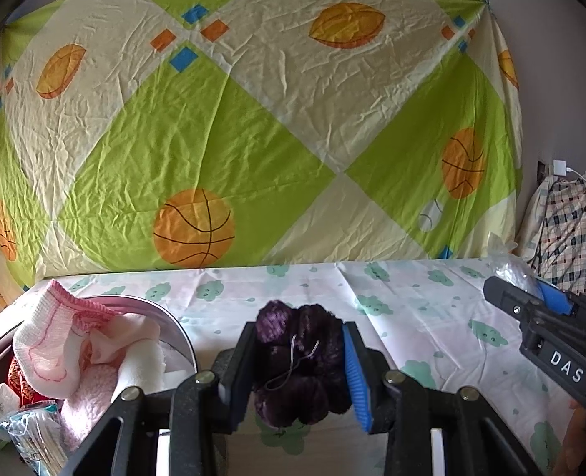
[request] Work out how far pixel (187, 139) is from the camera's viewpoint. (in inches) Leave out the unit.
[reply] 14.0
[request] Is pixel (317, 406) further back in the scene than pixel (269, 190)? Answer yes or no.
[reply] no
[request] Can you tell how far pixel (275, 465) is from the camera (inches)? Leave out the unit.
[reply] 4.8
